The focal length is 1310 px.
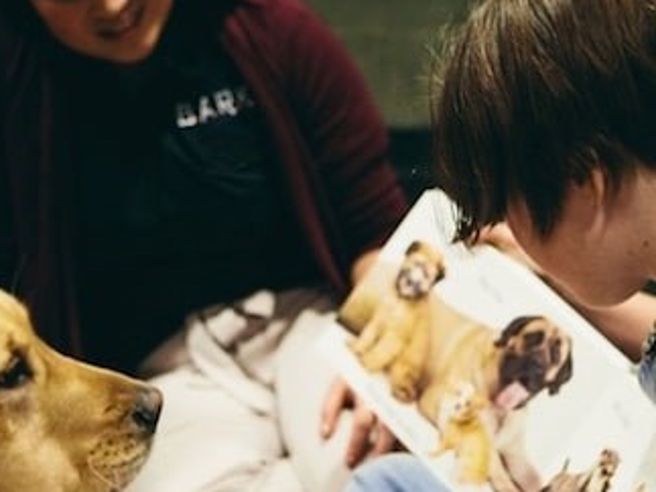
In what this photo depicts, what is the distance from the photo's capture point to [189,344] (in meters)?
2.05

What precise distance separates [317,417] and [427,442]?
29 cm

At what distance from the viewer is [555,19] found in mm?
1023

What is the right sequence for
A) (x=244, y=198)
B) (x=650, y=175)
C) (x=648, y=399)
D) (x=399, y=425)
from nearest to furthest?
1. (x=650, y=175)
2. (x=648, y=399)
3. (x=399, y=425)
4. (x=244, y=198)

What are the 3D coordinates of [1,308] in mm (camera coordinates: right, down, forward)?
(-350, 66, 1389)

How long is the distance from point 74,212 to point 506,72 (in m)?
1.10

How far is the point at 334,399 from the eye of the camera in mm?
1864

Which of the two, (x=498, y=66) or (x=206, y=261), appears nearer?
(x=498, y=66)

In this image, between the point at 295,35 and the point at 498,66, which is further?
the point at 295,35

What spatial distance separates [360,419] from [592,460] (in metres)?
0.44

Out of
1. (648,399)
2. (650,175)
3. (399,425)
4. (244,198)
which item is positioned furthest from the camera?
(244,198)

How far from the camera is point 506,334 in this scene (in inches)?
64.3

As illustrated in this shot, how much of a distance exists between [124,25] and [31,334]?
1.92 feet

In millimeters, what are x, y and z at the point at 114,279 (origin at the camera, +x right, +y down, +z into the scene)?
(-335, 53, 2049)

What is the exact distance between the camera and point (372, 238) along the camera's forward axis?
2046mm

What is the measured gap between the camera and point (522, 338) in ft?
5.29

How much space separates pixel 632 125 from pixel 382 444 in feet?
2.90

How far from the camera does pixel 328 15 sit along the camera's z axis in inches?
162

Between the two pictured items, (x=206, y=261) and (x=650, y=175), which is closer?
(x=650, y=175)

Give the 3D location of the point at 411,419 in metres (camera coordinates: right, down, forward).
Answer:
(0.11, 0.22, 1.69)

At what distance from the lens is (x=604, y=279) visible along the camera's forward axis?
1.08 m

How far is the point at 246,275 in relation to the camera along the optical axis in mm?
2072

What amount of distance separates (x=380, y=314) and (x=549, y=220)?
2.44 ft
